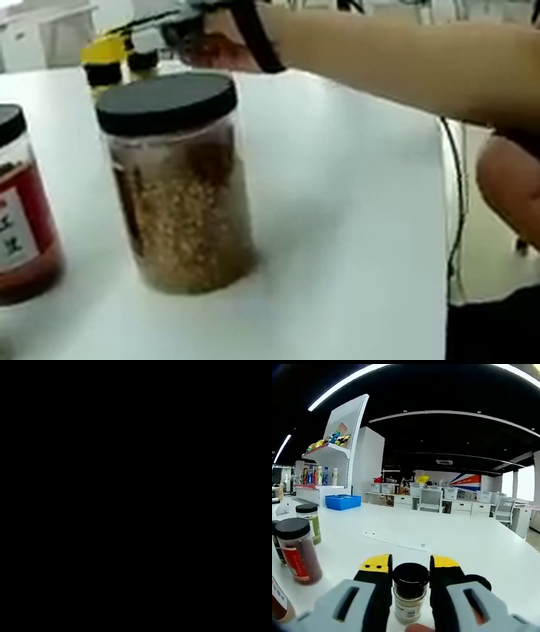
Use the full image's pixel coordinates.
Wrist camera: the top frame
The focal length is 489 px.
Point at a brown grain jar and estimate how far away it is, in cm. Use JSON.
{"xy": [180, 185], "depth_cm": 27.4}
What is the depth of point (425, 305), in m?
0.256
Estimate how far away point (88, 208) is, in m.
0.432
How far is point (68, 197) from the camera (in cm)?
46.2
